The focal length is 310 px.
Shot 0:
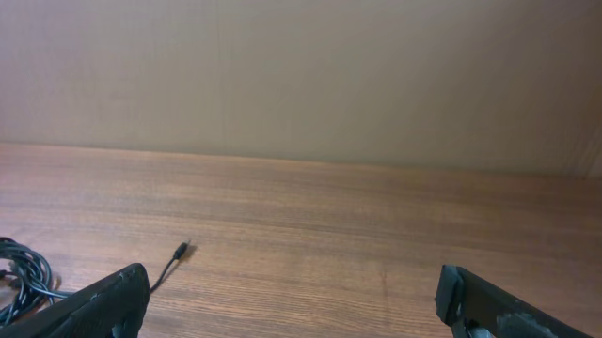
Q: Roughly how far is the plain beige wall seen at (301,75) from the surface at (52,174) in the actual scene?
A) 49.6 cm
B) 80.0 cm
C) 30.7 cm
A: A)
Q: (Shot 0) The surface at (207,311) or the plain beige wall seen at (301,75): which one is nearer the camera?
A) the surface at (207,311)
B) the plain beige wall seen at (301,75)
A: A)
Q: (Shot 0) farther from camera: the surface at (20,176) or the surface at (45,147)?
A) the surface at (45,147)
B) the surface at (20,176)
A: A)
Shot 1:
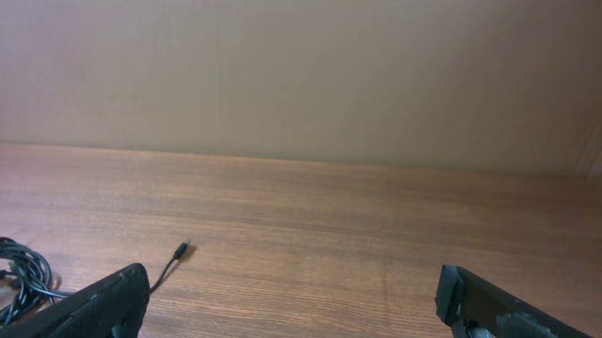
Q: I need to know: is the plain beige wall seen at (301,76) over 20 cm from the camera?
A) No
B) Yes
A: B)
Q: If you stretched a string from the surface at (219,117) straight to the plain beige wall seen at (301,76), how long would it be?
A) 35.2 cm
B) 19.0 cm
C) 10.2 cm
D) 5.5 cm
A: B)
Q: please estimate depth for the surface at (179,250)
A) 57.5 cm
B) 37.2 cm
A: B)
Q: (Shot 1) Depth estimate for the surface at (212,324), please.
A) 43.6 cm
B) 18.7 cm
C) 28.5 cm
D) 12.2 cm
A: C)
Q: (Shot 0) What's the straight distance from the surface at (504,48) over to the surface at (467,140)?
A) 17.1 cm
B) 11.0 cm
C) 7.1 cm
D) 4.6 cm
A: A)
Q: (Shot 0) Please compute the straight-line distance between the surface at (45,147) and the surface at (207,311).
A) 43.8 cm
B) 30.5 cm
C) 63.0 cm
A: C)
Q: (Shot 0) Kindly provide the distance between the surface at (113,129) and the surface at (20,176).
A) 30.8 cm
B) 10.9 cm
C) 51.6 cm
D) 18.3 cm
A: D)
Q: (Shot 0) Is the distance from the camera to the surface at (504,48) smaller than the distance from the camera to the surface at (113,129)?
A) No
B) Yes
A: B)
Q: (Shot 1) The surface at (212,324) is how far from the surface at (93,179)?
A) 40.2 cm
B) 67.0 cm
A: A)
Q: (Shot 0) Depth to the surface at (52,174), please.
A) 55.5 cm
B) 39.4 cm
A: A)
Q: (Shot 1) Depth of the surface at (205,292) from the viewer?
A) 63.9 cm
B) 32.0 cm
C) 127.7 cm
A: B)
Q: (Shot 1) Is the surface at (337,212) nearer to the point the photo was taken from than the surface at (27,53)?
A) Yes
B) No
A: A)
